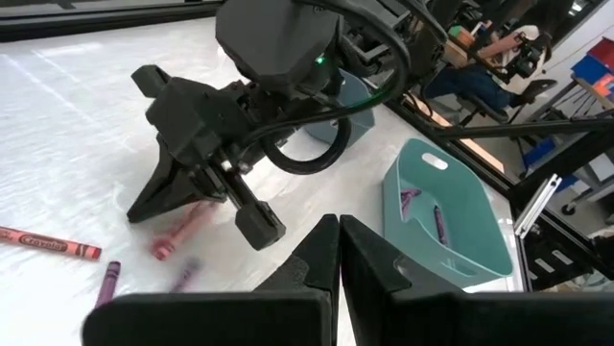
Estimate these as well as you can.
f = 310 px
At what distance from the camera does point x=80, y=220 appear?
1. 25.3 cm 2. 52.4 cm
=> 1.
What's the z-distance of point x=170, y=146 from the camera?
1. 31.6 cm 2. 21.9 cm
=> 2.
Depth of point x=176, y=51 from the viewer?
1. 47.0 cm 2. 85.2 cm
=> 1.
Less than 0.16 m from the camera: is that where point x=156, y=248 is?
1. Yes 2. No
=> 2.
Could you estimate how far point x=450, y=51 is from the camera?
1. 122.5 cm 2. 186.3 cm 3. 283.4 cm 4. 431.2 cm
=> 2.
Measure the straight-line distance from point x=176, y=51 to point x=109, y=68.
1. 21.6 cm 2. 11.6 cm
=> 2.
